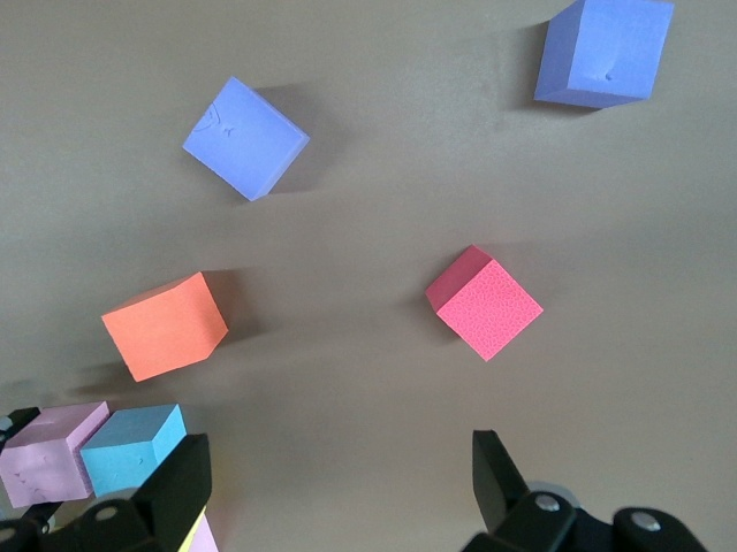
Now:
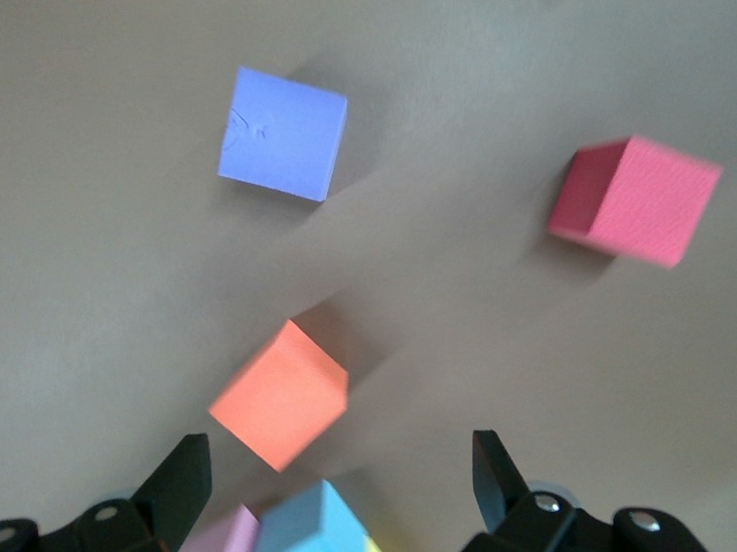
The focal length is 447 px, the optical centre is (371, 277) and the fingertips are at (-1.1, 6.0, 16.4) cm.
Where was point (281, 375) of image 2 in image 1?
[169, 313]
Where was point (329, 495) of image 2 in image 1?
[175, 415]
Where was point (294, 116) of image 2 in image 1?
[257, 131]
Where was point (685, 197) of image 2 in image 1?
[509, 319]
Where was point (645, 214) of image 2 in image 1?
[479, 317]
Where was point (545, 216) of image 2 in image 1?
[427, 282]
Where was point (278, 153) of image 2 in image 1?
[234, 153]
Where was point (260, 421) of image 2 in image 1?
[138, 340]
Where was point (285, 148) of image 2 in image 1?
[240, 151]
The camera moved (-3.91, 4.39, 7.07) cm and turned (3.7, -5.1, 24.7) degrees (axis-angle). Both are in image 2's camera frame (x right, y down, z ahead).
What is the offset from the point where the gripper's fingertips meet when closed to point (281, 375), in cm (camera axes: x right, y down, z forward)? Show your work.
Match in image 1: (169, 313)
Lens distortion: small
With the camera's turn undone = (169, 313) rotated by (-3.7, 5.1, -24.7) degrees = (250, 411)
Shift in y = 411 - 375 = 36 px
Pixels from centre = 411 - 277 = 134 px
Depth = (focal length × move down - pixels from centre × move ahead) / shift = (447 × 4.39 - 134 × 7.07) / 36 = (1962.33 - 947.38) / 36 = 1014.95 / 36 = 28.2 cm
Right of the camera = (x - centre x) × depth / focal length = (281 - 371) × 28.2 / 447 = -5.7 cm
Down from the camera = (y - centre y) × depth / focal length = (375 - 277) × 28.2 / 447 = 6.2 cm
Offset = (right, down, depth) - fingertips = (-5.7, 6.2, 28.2) - (-1.1, 6.0, 16.4) = (-4.6, 0.2, 11.8) cm
Between the fingers? no
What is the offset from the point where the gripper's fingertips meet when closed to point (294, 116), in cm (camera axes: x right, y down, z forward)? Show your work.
Match in image 1: (257, 131)
Lens distortion: small
With the camera's turn undone = (257, 131) rotated by (-3.7, 5.1, -24.7) degrees = (256, 214)
Shift in y = 214 - 116 = 98 px
Pixels from centre = 214 - 277 = -63 px
Depth = (focal length × move down - pixels from centre × move ahead) / shift = (447 × 4.39 - (-63) × 7.07) / 98 = (1962.33 - (-445.41)) / 98 = 2407.74 / 98 = 24.6 cm
Right of the camera = (x - centre x) × depth / focal length = (294 - 371) × 24.6 / 447 = -4.2 cm
Down from the camera = (y - centre y) × depth / focal length = (116 - 277) × 24.6 / 447 = -8.9 cm
Offset = (right, down, depth) - fingertips = (-4.2, -8.9, 24.6) - (-1.1, 6.0, 16.4) = (-3.1, -14.9, 8.2) cm
Between the fingers? no
